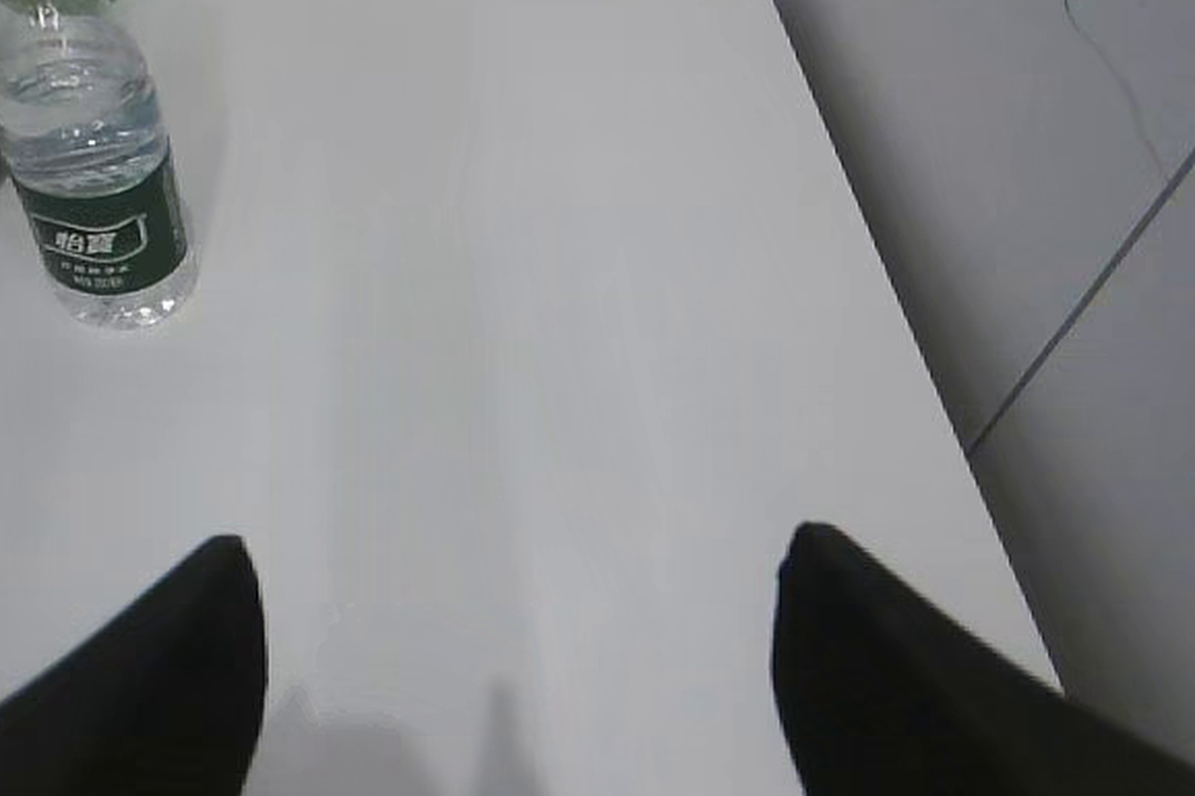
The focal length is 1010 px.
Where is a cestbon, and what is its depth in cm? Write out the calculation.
Pixel: (83, 141)
Edges: (0, 155), (158, 107)
Span in pixels = sqrt((158 - 0)^2 + (155 - 107)^2) = 165 px
Real span: about 5.5 cm
Distance from the camera = focal length * real span / span in pixels = 1010 * 5.5 / 165 = 33.7 cm
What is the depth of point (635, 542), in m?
0.372
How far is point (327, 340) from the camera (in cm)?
42.6
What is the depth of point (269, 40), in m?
0.568
